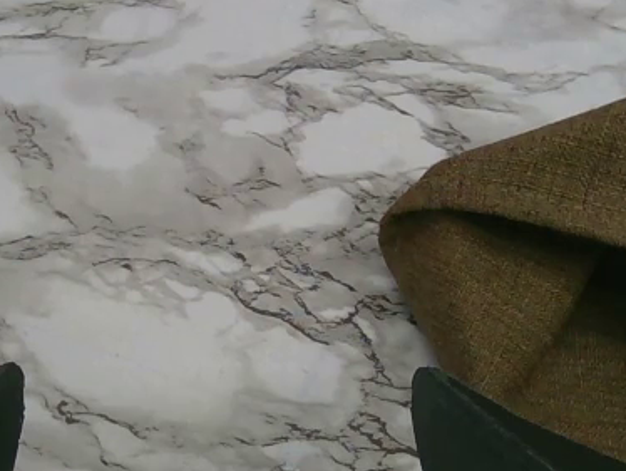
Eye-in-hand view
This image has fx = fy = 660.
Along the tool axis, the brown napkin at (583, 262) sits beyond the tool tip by 4.9 cm.
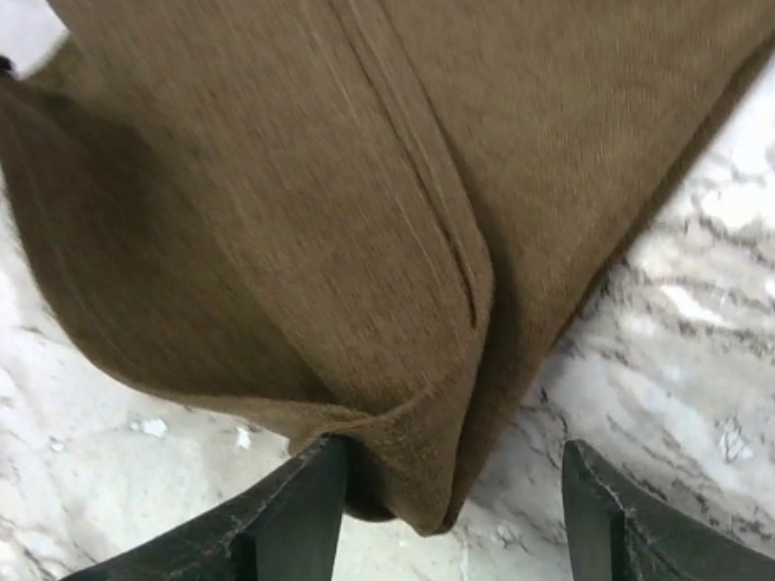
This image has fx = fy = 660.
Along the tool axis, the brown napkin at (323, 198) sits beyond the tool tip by 8.4 cm.
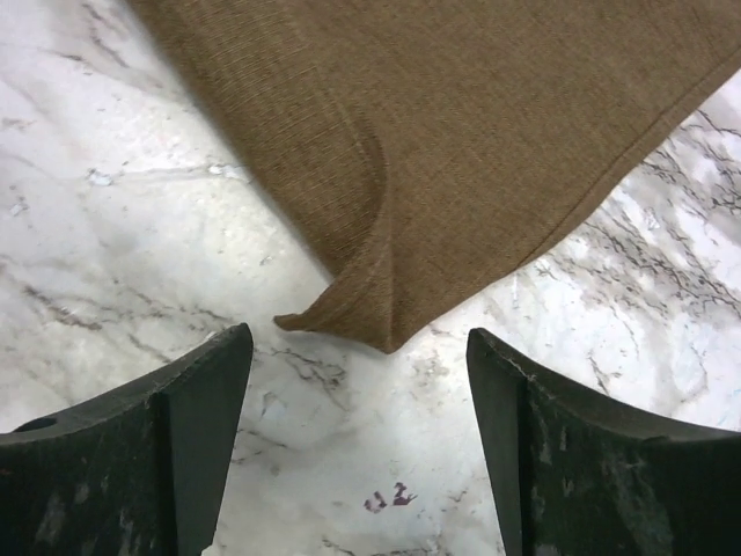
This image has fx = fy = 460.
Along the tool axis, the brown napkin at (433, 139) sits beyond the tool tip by 10.1 cm.
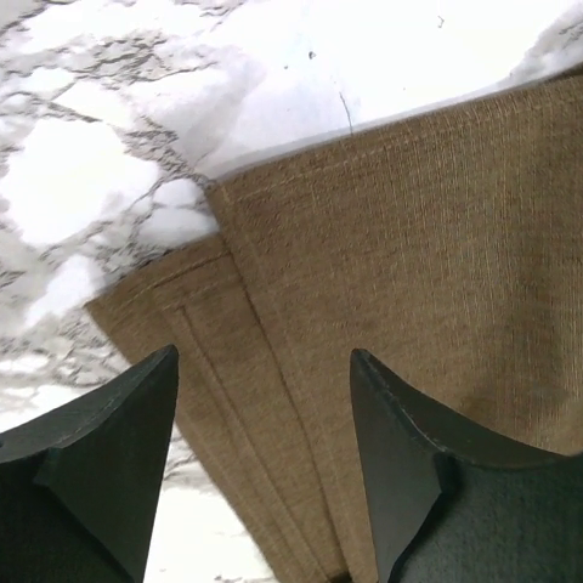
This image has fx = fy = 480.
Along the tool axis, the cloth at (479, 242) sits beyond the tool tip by 6.1 cm.
